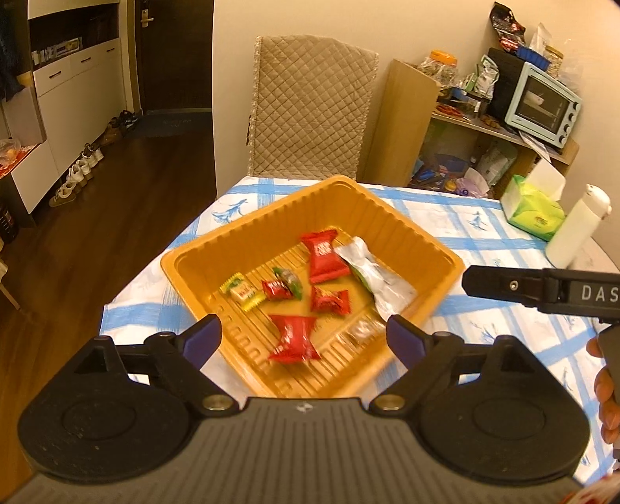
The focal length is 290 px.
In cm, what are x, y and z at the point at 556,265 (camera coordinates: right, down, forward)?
(50.8, 3.0, 44.5)

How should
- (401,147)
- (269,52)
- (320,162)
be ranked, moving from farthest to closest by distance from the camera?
1. (320,162)
2. (401,147)
3. (269,52)

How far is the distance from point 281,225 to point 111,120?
2.622m

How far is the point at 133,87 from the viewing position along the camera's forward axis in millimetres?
2126

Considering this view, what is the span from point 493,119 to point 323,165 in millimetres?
772

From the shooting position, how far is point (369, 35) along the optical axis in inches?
36.10

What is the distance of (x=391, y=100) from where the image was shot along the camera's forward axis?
3.474 feet

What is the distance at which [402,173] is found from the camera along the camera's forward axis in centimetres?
101.9

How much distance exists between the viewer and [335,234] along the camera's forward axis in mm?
367

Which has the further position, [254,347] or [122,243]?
[122,243]

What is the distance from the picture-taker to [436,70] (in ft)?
2.904

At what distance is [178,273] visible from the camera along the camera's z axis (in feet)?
0.841

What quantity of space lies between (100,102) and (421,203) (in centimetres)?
258.4

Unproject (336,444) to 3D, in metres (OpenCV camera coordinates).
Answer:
(0.005, 0.037, 0.048)

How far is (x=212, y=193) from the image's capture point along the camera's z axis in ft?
5.408

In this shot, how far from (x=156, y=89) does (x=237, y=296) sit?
2937mm

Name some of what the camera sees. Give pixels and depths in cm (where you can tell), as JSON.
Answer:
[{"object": "quilted chair", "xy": [308, 112], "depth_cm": 96.6}, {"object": "yellow candy", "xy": [243, 293], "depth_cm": 31.2}, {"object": "white bottle", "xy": [575, 230]}, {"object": "green tissue box", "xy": [534, 212], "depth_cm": 47.4}, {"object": "toaster oven", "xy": [544, 104]}, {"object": "silver pouch", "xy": [375, 273], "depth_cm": 34.6}]

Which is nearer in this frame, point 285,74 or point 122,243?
point 285,74
